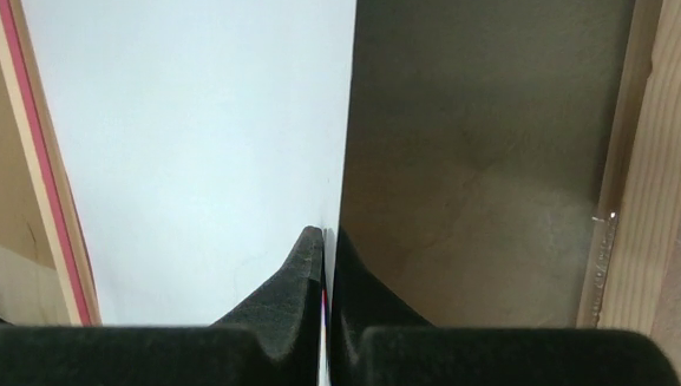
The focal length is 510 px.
Measured from the camera, point (x=151, y=275) is 31 centimeters away.
The camera is separated from point (x=484, y=193) by 18 centimeters.
The vector from point (x=69, y=104) to point (x=534, y=50) has a length of 25 centimeters.
Weighing point (x=534, y=50) against point (x=34, y=47) for camera distance, the nearer is point (x=534, y=50).
Out of point (x=69, y=104) and point (x=456, y=131), the one further from the camera is point (x=69, y=104).
Point (x=133, y=128) is at a depth of 26 centimeters.
Taking depth into account, point (x=34, y=47) and point (x=151, y=275) are 15 centimeters apart.
